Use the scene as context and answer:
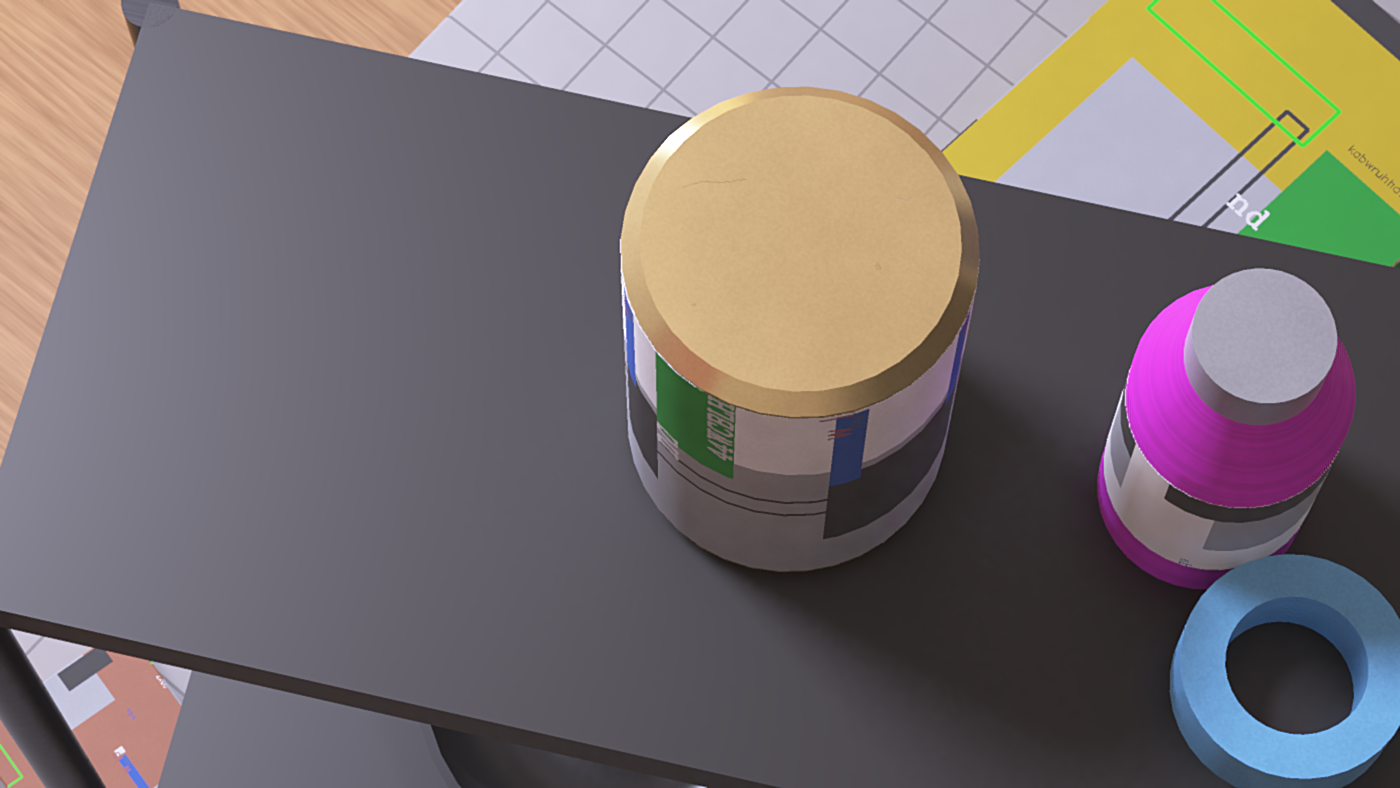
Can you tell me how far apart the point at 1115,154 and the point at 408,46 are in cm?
79.3

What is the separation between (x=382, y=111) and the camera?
2.833 feet

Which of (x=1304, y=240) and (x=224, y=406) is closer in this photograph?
(x=224, y=406)

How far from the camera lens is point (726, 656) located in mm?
815

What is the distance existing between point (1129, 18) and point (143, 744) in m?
0.501

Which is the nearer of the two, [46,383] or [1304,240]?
[46,383]

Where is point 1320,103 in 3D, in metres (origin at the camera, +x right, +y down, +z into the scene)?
(0.255, -0.120, 1.471)

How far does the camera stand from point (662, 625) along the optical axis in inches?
32.20

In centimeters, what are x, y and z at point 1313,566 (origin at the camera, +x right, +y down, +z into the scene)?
(13.8, 3.9, 80.3)

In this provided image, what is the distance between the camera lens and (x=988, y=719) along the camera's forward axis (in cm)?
81.0

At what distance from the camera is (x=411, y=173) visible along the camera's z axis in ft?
2.814

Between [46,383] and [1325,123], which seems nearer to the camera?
[46,383]

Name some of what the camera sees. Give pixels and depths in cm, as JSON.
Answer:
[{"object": "bottle", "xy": [1225, 427], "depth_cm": 74.8}, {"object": "can", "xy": [794, 324], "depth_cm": 72.6}]

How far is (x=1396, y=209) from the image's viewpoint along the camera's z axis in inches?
57.25

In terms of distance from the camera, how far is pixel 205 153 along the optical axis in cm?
85.9

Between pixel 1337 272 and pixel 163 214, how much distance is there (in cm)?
28.0

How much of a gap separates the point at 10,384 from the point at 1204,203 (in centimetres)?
88.1

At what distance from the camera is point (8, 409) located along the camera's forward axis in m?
2.082
